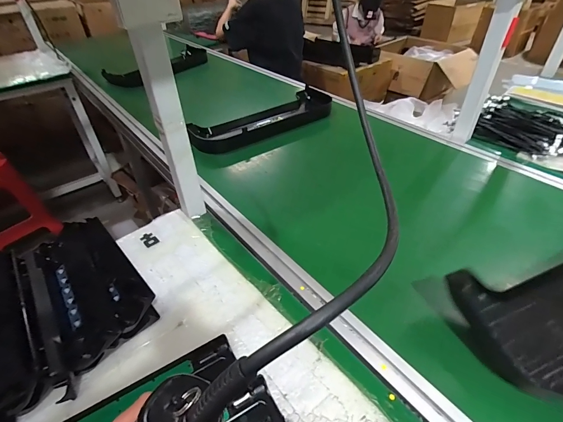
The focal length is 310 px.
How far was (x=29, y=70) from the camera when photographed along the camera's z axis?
5.022 feet

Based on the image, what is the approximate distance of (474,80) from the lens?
2.623 ft

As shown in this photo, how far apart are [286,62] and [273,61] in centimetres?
7.5

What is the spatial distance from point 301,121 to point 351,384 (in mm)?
799

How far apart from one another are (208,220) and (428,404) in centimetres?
49.5

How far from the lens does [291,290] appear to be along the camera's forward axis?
0.536 m

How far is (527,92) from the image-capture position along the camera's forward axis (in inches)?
43.73

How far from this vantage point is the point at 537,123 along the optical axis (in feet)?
2.827

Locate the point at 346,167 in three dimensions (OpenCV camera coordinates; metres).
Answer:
(0.180, -0.121, 0.876)

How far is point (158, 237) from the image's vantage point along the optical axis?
62.5 cm

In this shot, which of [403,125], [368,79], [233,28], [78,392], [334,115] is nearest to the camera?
[78,392]

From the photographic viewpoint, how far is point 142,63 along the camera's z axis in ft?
1.571

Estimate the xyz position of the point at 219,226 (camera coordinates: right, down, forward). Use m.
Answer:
(-0.130, 0.034, 0.661)

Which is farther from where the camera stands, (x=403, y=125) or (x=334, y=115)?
(x=334, y=115)

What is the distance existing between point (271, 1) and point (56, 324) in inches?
71.53

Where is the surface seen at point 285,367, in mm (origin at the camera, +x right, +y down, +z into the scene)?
(6, 211, 426)

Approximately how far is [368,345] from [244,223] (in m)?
0.330

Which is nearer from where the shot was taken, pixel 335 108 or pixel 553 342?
pixel 553 342

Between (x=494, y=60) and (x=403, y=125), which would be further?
(x=403, y=125)

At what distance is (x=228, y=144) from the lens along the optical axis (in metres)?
0.899

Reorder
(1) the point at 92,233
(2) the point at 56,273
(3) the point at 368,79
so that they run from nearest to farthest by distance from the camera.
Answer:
1. (2) the point at 56,273
2. (1) the point at 92,233
3. (3) the point at 368,79

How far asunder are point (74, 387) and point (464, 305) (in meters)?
0.519

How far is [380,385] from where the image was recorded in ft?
1.348
